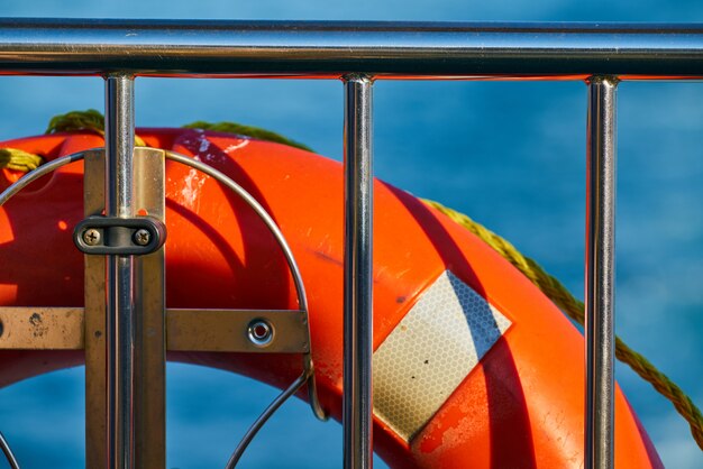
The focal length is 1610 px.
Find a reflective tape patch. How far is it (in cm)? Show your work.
Position in the image: (431, 353)
Edges: (384, 421), (474, 291)
Size in the image = sqrt((474 - 384)**2 + (421 - 291)**2) = 158 px
True size ~ 10.5 cm
Depth = focal length * true size / size in the image = 1610 * 10.5 / 158 = 107.0 cm
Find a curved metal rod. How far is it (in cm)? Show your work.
Position in the image: (286, 254)
Edges: (170, 150), (327, 417)
Size in the image = sqrt((327 - 170)**2 + (417 - 150)**2) = 310 px
True size ~ 19.2 cm
Depth = focal length * true size / size in the image = 1610 * 19.2 / 310 = 99.7 cm
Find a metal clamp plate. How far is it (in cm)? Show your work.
Position in the image: (119, 236)
Edges: (73, 236), (165, 235)
Size in the image = sqrt((165 - 73)**2 + (236 - 235)**2) = 92 px
True size ~ 5.5 cm
Depth = focal length * true size / size in the image = 1610 * 5.5 / 92 = 96.2 cm
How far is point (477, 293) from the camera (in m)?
1.091
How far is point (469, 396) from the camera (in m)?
1.066
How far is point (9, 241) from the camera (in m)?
1.090
